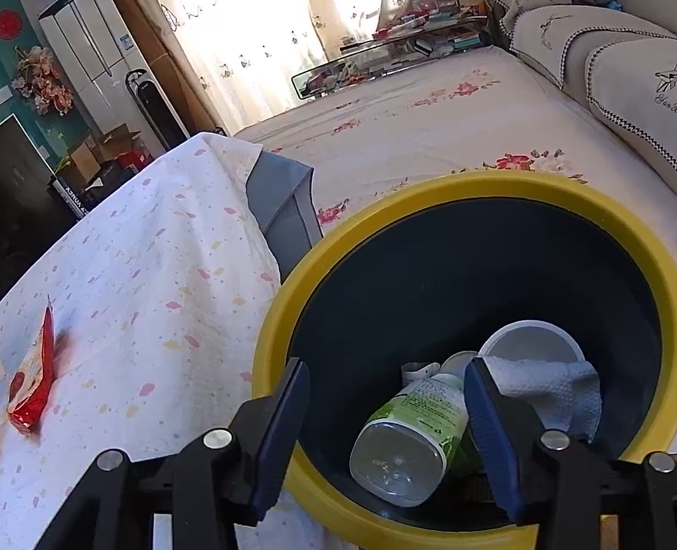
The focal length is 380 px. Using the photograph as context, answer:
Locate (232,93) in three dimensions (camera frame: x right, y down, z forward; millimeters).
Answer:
(-818, -1335, 2500)

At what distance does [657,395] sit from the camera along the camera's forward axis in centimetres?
10.6

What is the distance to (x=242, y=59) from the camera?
233.7 cm

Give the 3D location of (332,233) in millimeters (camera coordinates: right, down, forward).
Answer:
(-4, -28, 256)

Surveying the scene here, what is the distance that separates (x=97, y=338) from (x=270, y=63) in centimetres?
266.8

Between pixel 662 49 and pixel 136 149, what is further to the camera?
pixel 136 149

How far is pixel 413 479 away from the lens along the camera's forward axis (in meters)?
0.17

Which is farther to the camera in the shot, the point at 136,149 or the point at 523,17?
the point at 136,149

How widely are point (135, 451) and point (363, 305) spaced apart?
18.2 centimetres

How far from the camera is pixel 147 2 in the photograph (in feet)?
6.36

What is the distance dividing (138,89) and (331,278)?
2.34 metres

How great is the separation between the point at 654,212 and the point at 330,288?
33.61 inches

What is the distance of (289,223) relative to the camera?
466 millimetres

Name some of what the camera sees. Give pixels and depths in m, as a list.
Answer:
- green-labelled bottle (414, 432): 0.171 m
- white cloth (554, 389): 0.224 m
- white cup (530, 343): 0.257 m

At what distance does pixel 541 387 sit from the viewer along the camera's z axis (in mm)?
226

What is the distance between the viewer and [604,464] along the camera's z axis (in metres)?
0.06

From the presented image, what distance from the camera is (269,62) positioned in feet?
7.76

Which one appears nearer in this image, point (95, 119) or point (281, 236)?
point (281, 236)
